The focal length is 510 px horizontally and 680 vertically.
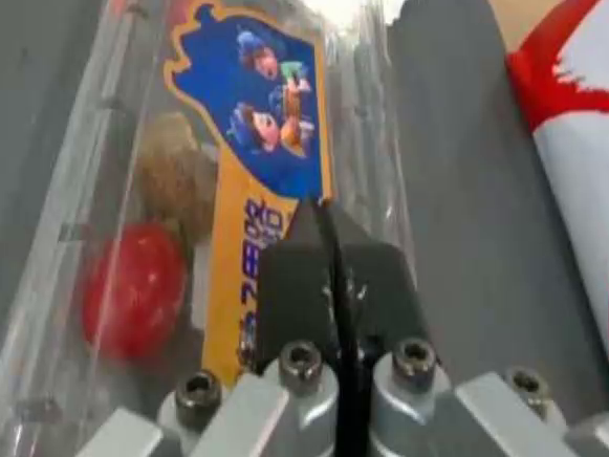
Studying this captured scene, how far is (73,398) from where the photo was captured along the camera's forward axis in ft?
0.438

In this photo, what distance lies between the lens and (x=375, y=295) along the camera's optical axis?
0.365ft

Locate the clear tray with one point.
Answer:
[193, 201]

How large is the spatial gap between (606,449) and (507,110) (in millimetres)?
314

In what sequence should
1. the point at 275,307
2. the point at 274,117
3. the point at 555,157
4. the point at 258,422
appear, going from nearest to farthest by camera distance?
1. the point at 258,422
2. the point at 275,307
3. the point at 274,117
4. the point at 555,157

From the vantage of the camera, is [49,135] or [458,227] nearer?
[49,135]

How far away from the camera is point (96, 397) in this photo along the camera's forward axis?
0.449 ft

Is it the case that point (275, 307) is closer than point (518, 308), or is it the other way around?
point (275, 307)

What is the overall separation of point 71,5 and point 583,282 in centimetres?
29.8

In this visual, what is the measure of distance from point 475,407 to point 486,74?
0.329 meters

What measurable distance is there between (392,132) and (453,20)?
149 mm

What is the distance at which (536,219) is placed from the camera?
1.052ft

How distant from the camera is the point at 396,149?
26.7 cm

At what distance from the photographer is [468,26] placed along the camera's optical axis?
392mm

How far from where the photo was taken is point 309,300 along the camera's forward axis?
109mm

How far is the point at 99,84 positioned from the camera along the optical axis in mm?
182

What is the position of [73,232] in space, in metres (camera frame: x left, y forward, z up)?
(0.070, 0.152, -0.001)

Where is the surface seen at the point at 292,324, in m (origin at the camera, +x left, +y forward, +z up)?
(0.003, 0.103, -0.015)
